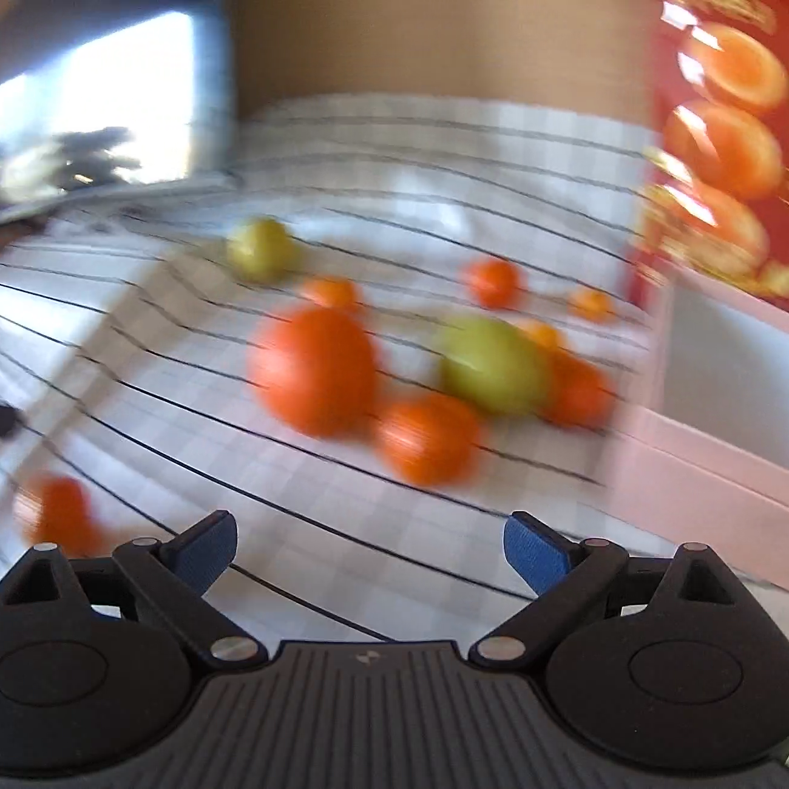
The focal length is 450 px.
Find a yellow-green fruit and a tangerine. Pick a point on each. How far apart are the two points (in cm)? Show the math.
Yellow-green fruit: pixel (263, 253), depth ≈ 37.9 cm
Tangerine: pixel (314, 360), depth ≈ 21.6 cm
Offset across the image ≈ 13.2 cm
Depth offset = 37.9 − 21.6 = 16.3 cm
Distance = √(offset across the image² + depth offset²) = √(13.2² + 16.3²) = 21.0 cm
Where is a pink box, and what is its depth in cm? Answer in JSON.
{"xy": [728, 448], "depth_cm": 14.5}
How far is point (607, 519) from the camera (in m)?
0.203
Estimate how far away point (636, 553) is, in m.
0.186
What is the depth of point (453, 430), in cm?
20.0
